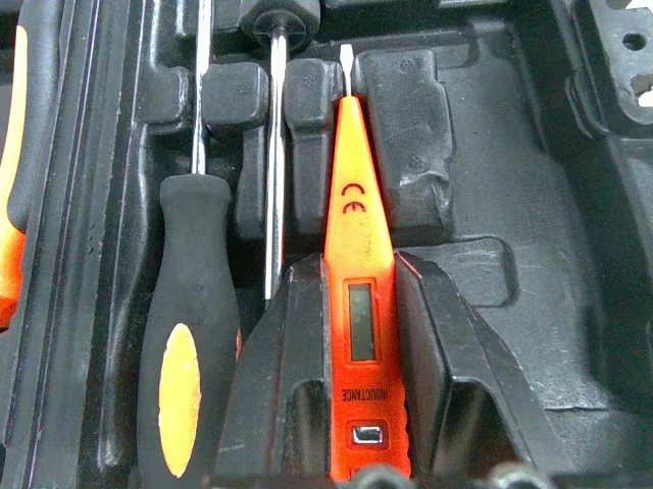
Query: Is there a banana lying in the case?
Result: No
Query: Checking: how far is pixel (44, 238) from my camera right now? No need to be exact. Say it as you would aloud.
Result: ninety-five millimetres
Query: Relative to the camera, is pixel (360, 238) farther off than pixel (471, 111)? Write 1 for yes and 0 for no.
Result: 0
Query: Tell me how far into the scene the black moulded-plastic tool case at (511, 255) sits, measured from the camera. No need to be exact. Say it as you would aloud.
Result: one hundred six millimetres
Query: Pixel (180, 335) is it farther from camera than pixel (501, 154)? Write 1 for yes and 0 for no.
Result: 0
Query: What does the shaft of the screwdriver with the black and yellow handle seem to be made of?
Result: Shiny metal
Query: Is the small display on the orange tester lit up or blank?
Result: Blank
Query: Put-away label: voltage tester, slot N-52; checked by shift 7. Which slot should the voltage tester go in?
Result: N-52
